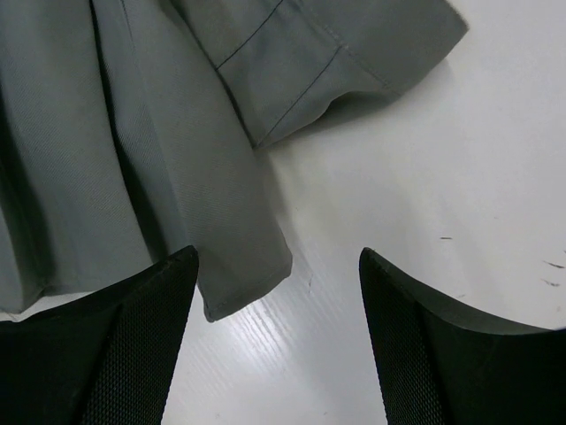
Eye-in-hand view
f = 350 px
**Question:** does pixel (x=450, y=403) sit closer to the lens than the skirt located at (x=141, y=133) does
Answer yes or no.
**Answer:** Yes.

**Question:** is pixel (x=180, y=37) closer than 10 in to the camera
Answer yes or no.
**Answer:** Yes.

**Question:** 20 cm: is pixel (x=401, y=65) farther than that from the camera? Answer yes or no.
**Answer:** No.

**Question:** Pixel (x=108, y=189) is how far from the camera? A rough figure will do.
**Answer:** 7 in.

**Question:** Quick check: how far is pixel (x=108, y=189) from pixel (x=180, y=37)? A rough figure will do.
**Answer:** 3 in.

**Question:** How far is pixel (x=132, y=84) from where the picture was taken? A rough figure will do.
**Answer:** 7 in.

